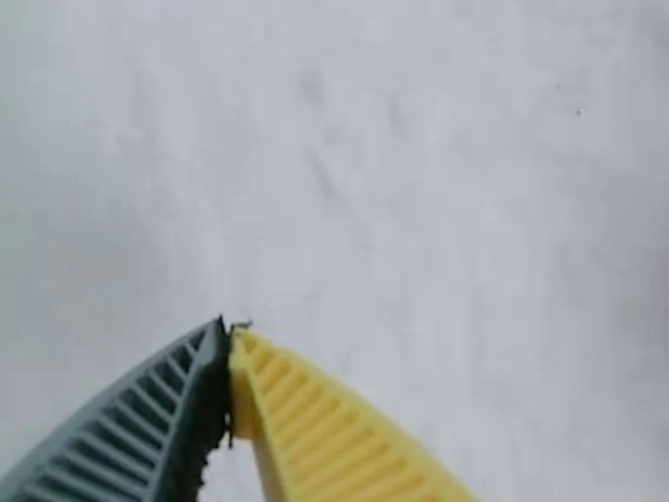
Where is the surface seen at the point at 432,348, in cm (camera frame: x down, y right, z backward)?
(2.3, 2.3, -17.0)

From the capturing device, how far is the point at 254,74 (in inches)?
6.82

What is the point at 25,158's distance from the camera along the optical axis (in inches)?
7.05

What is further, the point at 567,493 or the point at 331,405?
the point at 567,493

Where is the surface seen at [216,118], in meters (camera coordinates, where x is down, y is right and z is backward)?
(-0.033, -0.029, -0.174)

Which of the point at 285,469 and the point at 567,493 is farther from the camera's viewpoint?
the point at 567,493

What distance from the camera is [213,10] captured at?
0.17m

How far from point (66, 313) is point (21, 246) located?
22 millimetres

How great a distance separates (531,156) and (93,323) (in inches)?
4.50

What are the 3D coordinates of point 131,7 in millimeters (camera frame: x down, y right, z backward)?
(-62, -52, -176)

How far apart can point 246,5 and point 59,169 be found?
6.4cm

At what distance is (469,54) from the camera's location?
16.9 centimetres

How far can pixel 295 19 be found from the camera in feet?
0.57

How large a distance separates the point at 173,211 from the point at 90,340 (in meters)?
0.04

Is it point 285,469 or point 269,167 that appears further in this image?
point 269,167

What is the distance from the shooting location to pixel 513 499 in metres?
0.17

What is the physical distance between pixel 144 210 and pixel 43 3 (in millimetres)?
61

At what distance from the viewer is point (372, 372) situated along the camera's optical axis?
0.17 metres

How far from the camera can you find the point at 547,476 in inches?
6.65

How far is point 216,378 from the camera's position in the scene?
11.7 centimetres

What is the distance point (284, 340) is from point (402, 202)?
0.04 meters
